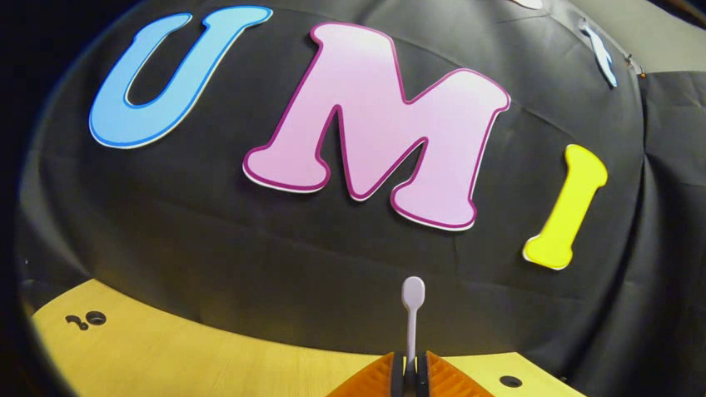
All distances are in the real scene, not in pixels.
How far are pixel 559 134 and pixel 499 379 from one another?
593mm

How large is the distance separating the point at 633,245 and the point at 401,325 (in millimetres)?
745

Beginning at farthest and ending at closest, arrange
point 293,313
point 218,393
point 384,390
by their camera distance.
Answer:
point 293,313 → point 218,393 → point 384,390

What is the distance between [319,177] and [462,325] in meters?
0.390

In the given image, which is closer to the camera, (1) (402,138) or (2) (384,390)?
(2) (384,390)

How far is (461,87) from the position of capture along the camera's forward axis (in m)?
0.378

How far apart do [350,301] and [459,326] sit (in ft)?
0.727

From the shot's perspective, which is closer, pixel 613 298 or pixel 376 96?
pixel 376 96

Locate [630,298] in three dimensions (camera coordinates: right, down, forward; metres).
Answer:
(0.800, 0.301, 0.401)

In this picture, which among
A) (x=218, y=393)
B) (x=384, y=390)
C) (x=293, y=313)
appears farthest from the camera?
(x=293, y=313)

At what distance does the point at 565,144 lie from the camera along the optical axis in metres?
0.411

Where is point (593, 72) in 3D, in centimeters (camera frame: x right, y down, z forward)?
(58.5, -43.4, 41.6)

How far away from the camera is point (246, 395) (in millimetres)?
249

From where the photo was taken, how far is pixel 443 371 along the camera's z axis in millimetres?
96

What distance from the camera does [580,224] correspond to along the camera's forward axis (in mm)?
428

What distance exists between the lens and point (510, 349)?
44.2 centimetres

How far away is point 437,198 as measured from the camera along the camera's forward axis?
378 millimetres

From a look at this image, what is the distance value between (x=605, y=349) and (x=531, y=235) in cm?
58.2

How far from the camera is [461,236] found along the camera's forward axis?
0.395 m

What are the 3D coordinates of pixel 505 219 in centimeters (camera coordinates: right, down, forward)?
(26.0, 3.4, 40.2)

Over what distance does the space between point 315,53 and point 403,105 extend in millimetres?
164

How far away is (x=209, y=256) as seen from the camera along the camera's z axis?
34.9cm
